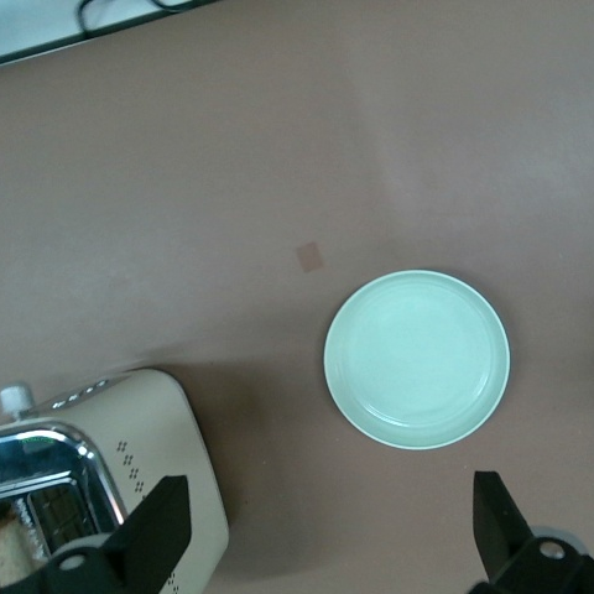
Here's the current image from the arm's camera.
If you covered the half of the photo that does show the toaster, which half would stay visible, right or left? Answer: right
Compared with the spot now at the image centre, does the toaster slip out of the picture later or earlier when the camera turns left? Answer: later
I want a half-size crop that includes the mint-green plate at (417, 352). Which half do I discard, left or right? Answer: left
